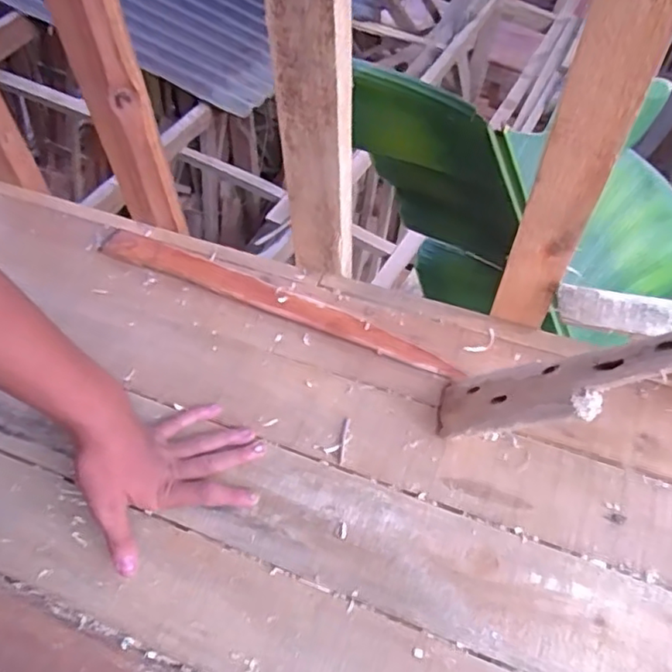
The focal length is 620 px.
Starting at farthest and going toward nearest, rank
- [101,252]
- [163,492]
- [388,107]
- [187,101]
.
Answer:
[187,101], [388,107], [101,252], [163,492]

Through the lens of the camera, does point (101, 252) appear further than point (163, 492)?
Yes

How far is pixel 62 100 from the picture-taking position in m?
2.127

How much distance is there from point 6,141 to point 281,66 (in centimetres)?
41.7

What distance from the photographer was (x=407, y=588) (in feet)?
1.524

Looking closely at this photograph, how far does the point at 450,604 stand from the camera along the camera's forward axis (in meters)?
0.456

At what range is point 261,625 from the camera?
0.456 meters

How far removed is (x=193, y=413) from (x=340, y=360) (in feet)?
0.465

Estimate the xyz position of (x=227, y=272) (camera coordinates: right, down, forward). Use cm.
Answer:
(-11.3, -6.5, 63.9)

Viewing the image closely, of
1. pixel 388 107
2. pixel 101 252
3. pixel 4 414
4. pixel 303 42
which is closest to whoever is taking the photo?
pixel 303 42

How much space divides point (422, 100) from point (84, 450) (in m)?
0.549

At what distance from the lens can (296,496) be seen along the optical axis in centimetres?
51.1

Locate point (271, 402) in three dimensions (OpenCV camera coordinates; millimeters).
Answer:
(-59, 61, 564)

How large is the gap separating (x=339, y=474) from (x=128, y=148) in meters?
0.378

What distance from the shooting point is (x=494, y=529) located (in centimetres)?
48.1

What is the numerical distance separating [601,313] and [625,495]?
0.145m

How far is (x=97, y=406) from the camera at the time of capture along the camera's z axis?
440mm

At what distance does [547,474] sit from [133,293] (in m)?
0.442

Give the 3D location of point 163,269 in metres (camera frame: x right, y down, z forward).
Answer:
(-0.183, -0.071, 0.657)

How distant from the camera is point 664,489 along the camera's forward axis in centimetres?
48.8

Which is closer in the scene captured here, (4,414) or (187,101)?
(4,414)

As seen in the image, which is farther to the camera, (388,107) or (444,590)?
(388,107)

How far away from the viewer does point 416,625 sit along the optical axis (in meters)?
0.451
